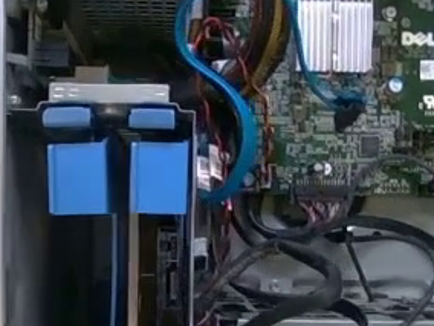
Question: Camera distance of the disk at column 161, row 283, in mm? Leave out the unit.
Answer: 223

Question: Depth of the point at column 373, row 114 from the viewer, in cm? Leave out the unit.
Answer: 37.1

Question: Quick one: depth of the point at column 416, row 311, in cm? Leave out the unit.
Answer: 28.2

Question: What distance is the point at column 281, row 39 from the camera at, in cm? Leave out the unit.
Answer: 30.7

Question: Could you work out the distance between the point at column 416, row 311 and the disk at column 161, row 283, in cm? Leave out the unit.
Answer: 13.0

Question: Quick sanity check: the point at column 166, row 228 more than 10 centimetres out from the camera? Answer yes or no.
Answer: yes

